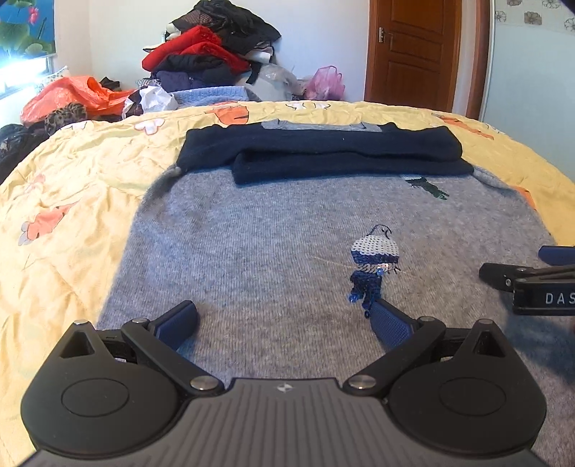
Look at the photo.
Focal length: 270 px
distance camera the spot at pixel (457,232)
20.0 cm
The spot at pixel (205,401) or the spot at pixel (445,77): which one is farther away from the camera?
the spot at pixel (445,77)
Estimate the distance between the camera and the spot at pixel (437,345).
7.9 cm
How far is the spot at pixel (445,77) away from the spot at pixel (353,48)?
91.3 cm
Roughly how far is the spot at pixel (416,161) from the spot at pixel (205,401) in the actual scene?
34.7 cm
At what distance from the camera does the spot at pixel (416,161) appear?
30.8 cm
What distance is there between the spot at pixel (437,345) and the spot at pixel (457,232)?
16.1 cm
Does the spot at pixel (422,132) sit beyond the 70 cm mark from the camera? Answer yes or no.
no
